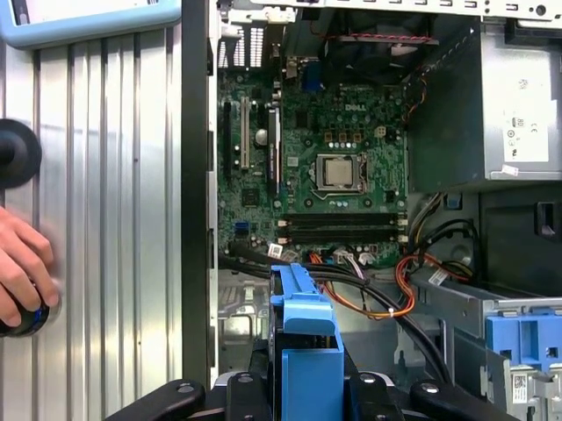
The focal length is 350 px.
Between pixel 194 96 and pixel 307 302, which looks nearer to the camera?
pixel 307 302

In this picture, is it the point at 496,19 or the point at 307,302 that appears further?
the point at 496,19

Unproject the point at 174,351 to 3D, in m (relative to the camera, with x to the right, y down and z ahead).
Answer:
(-0.133, 0.169, 0.428)

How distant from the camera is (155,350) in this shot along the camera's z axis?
0.428m

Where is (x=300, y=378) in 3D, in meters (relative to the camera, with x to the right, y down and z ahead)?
(0.006, 0.052, 0.110)

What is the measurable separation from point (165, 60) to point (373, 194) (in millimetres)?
313

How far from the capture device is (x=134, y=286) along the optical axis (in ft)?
1.404

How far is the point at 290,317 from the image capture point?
111 millimetres

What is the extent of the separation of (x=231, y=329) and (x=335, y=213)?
194 millimetres

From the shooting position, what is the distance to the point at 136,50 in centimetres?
43.6

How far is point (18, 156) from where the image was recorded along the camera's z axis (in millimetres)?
410

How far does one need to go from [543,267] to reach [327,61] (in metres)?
0.305

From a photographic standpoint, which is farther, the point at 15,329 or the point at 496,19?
the point at 15,329

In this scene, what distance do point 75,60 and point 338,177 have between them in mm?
359

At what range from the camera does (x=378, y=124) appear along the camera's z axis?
17.41 inches

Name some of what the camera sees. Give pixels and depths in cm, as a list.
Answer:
- motherboard [334,167]: 43.0 cm

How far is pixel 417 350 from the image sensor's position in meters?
0.395

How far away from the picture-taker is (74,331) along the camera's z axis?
0.419 metres
